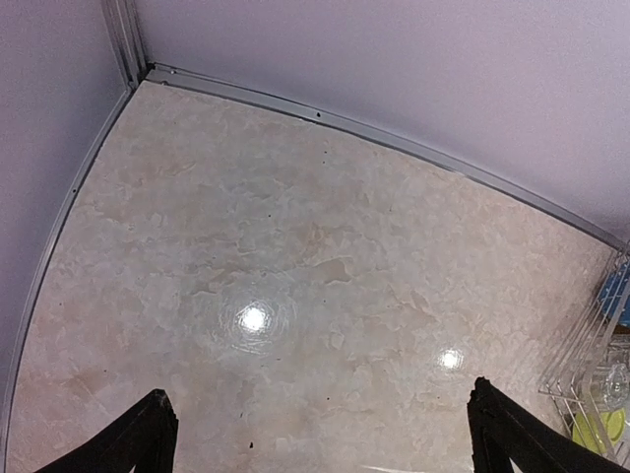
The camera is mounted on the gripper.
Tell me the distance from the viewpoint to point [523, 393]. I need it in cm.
40 cm.
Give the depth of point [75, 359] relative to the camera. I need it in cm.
31 cm.
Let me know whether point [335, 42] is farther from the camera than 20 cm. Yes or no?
Yes.
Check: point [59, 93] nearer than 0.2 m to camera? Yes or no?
No.
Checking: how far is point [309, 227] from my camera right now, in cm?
41 cm.
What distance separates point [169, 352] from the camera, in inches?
13 in.
